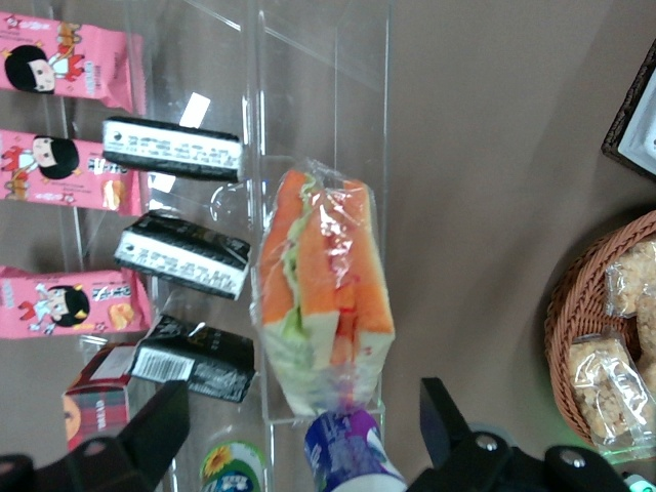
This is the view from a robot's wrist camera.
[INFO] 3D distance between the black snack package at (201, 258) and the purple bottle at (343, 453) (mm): 136
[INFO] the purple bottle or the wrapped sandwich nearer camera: wrapped sandwich
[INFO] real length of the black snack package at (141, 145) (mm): 73
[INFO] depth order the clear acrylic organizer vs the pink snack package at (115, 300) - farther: clear acrylic organizer
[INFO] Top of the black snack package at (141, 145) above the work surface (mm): 144
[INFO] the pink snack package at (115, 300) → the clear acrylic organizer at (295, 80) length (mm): 241
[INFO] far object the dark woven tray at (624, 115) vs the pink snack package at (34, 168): dark woven tray
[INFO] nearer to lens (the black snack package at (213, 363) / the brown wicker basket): black snack package
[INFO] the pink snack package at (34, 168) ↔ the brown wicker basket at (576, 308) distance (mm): 476
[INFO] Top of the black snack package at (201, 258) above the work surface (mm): 143
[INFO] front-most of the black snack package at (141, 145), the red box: black snack package
